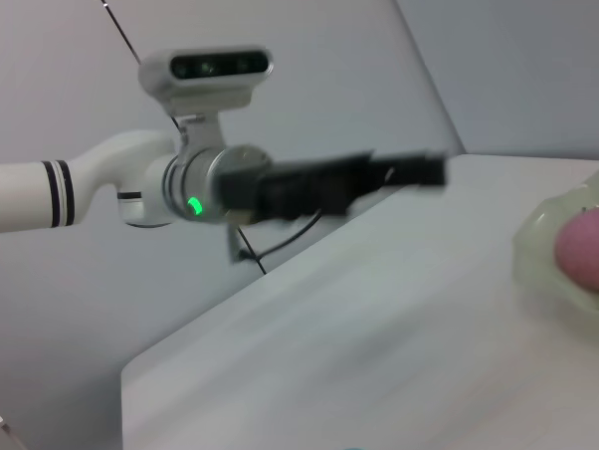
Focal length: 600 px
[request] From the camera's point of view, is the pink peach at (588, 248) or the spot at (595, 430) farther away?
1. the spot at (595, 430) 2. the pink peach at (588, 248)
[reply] 2
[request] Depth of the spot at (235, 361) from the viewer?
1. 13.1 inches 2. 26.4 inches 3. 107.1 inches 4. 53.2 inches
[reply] 2
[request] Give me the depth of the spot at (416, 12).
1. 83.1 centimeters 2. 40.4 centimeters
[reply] 1
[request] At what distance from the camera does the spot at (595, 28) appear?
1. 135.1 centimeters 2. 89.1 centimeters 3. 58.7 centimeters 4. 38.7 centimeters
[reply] 3
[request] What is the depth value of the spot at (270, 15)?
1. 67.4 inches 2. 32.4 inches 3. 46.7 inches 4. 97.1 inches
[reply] 2
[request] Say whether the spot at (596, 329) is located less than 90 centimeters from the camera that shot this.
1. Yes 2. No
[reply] 1
